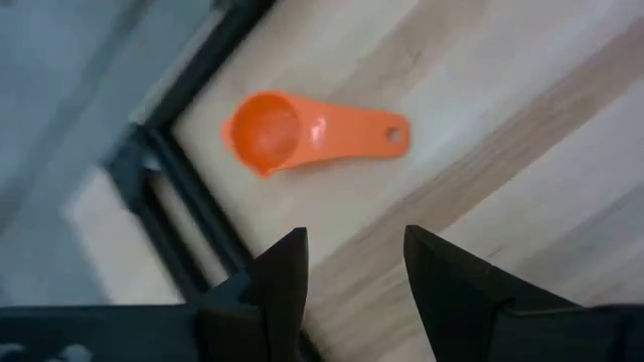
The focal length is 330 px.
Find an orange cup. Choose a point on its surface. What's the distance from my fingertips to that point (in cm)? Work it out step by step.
Where the fingertips would meet: at (355, 241), depth ≈ 11.0 cm
Orange cup: at (306, 133), depth ≈ 23.1 cm
Ahead = object depth - fingertip depth = 23.1 - 11.0 = 12.1 cm
Right of the fingertips ≈ -2.3 cm
Down from the fingertips ≈ -5.5 cm
Total distance = √(ahead² + right² + down²) = √(12.1² + (-2.3)² + (-5.5)²) = 13.5 cm
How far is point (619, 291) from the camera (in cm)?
18.3
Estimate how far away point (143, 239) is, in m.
0.333
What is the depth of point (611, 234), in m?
0.185
